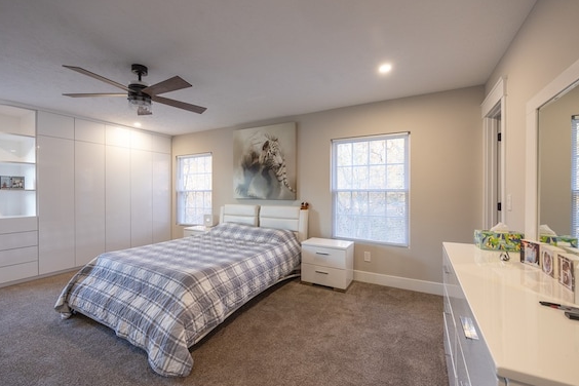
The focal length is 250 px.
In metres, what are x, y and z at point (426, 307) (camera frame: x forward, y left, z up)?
(2.84, -1.50, -1.26)

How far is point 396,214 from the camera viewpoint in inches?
136

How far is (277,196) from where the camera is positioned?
162 inches

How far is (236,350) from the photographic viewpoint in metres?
2.00

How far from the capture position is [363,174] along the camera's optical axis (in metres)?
3.64

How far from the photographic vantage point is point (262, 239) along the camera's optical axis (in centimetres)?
352

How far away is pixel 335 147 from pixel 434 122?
1281 millimetres

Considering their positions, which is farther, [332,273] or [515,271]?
[332,273]

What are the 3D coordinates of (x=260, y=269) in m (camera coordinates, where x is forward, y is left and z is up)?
(2.78, 0.34, -0.86)

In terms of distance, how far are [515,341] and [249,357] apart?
173cm

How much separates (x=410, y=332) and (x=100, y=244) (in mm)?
4680

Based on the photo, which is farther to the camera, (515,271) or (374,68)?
(374,68)

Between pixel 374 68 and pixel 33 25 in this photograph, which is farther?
pixel 374 68

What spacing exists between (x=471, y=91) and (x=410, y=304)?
2.55m

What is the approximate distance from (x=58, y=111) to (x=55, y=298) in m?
2.70

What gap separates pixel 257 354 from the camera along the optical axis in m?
1.96

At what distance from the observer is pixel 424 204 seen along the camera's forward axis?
10.7 feet

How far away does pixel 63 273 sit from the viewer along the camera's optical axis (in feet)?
11.9

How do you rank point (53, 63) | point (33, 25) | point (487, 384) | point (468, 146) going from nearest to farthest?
1. point (487, 384)
2. point (33, 25)
3. point (53, 63)
4. point (468, 146)

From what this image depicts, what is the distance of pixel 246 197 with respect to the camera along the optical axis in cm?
438

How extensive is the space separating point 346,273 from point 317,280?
0.40 m

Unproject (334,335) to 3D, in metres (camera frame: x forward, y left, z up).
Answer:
(2.27, -0.39, -1.29)

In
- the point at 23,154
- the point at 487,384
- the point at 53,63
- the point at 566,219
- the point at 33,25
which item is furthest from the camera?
the point at 23,154
